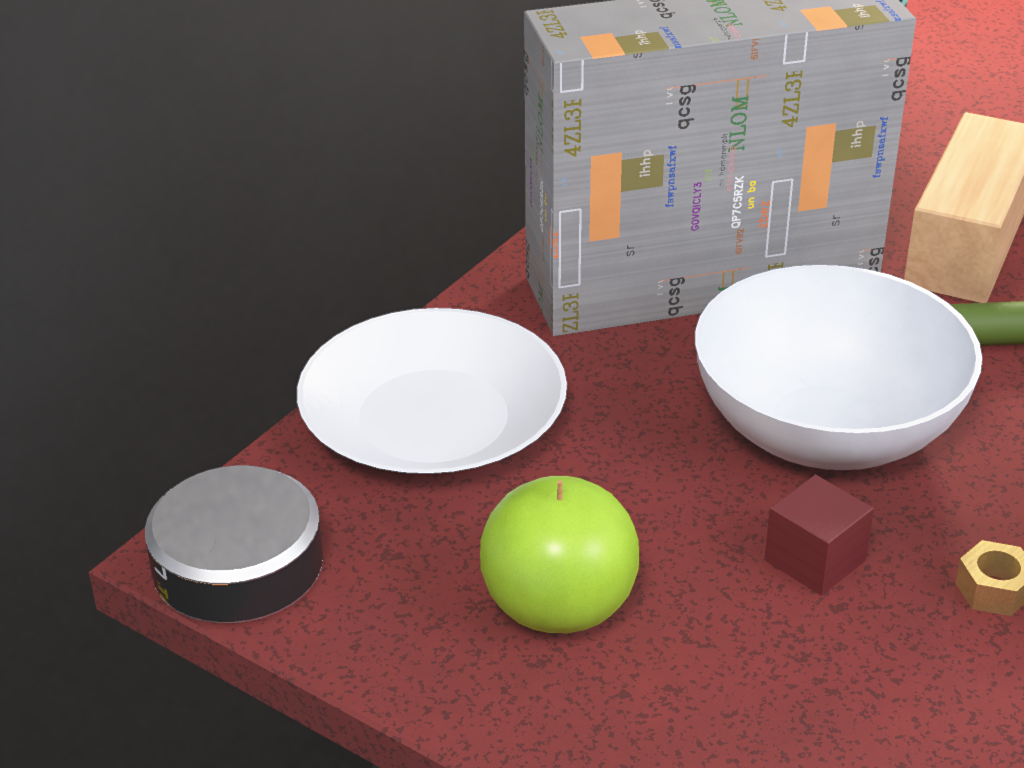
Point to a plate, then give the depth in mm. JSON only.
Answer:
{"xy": [431, 390], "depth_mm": 988}

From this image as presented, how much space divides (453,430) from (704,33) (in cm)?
25.5

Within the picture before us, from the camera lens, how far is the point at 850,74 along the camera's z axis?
974mm

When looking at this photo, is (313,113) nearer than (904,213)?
No

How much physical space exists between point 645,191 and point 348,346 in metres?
0.19

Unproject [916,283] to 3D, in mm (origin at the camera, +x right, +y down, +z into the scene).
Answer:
(246, -61, 1066)

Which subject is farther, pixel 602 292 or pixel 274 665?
pixel 602 292

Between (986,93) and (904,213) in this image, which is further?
(986,93)

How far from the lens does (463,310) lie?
101.5 cm

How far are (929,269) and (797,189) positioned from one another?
0.349ft

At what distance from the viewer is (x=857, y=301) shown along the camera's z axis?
99.4cm

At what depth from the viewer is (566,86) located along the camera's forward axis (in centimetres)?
93.5

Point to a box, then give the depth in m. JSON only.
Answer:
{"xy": [704, 148], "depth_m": 0.980}

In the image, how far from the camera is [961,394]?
89.6 cm

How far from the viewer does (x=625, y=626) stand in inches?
33.29

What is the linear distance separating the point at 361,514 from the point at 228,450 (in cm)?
55.2

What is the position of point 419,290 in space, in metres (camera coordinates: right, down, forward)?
(-0.085, -0.085, 1.604)

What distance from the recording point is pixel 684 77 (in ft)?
3.12

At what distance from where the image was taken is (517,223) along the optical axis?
171.2cm
